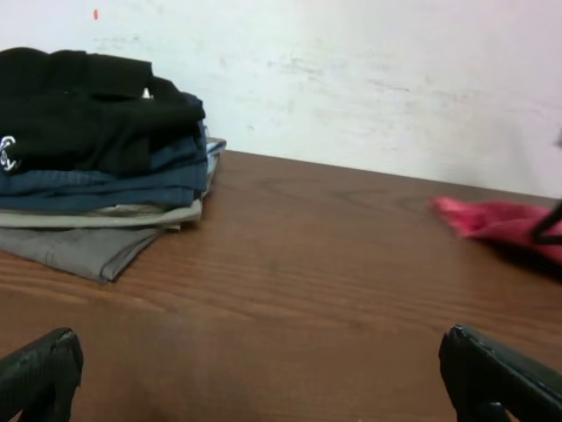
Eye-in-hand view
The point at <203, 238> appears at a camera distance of 40 centimetres.
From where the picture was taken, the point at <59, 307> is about 29 centimetres away.
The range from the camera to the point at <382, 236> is 48 centimetres.
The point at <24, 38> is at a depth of 50 centimetres.
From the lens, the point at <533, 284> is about 46 centimetres away.
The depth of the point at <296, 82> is 56 centimetres.
